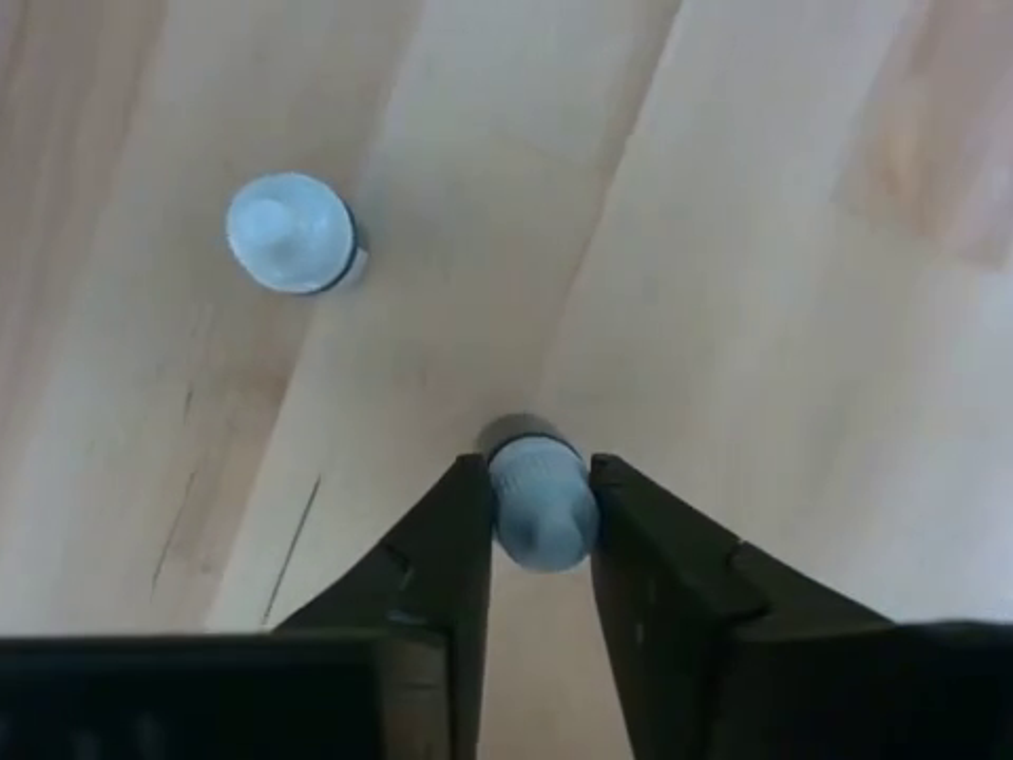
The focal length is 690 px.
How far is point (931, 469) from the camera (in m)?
0.15
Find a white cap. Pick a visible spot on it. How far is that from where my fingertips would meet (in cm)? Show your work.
Where the fingertips would meet: at (553, 494), depth ≈ 10.9 cm
White cap: at (290, 222), depth ≈ 8.9 cm
Ahead = object depth - fingertip depth = 8.9 - 10.9 = -2.0 cm
Right of the fingertips ≈ -3.6 cm
Down from the fingertips ≈ -3.9 cm
Distance = sqrt(ahead^2 + right^2 + down^2) = sqrt((-2.0)^2 + (-3.6)^2 + (-3.9)^2) = 5.7 cm
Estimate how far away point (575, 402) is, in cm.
14.1
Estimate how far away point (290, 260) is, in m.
0.09
